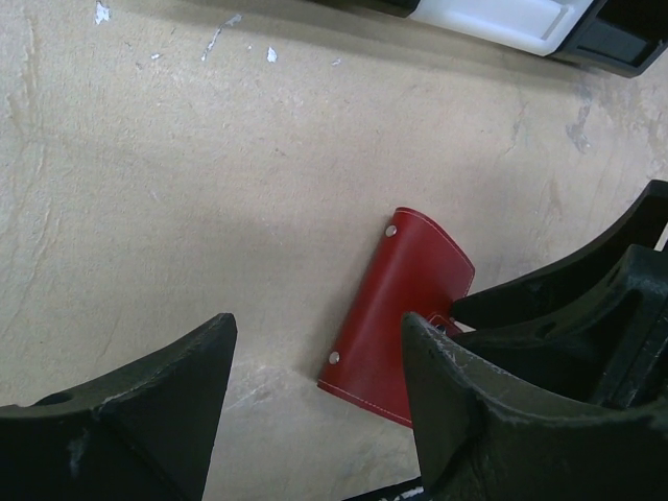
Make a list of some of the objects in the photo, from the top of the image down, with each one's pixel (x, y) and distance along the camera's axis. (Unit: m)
- black and white device: [623, 38]; 0.293 m
- red leather case: [416, 266]; 0.218 m

